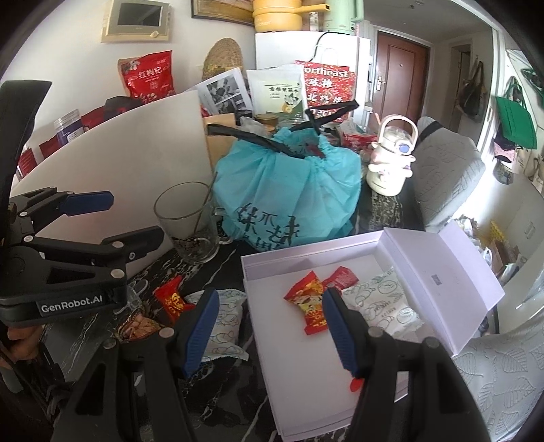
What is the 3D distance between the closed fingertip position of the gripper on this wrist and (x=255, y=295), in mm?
162

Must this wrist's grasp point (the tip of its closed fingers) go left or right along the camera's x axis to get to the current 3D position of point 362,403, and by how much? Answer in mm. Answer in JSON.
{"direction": "right", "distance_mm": 26}

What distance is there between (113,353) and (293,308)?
0.24m

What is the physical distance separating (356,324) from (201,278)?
0.27 metres

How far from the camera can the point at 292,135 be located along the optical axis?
24.8 cm

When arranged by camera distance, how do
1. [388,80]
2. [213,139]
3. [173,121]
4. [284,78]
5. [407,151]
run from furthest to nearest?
[388,80]
[284,78]
[407,151]
[213,139]
[173,121]

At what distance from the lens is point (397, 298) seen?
22.3 cm

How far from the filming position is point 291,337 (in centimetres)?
24.0

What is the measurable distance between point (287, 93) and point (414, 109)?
3.58 m

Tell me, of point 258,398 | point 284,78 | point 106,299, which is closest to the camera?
point 106,299

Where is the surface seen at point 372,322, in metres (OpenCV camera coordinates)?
(0.128, 0.107, 0.222)

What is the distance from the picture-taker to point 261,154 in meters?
0.24

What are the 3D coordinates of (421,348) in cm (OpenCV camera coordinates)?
(6.4, 4.7, 6.1)

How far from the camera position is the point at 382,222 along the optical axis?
0.39 m

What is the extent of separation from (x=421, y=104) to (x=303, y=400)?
4.17 metres

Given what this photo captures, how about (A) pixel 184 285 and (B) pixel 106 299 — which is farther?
(A) pixel 184 285

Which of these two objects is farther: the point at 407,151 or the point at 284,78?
the point at 284,78

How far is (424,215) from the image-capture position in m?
0.42

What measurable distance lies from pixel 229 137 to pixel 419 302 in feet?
1.24

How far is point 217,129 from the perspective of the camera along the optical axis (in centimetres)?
23.7

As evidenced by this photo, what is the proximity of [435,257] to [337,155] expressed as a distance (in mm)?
249

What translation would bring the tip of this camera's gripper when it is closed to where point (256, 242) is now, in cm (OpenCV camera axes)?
(-1.8, -2.8, 14.3)

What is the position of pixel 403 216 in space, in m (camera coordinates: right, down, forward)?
(0.307, -0.044, 0.407)

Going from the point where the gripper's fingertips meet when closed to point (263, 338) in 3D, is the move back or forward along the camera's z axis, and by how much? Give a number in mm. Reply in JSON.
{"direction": "forward", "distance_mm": 111}

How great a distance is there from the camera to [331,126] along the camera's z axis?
0.71 metres

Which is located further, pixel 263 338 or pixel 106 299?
pixel 263 338

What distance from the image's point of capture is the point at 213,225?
29.5cm
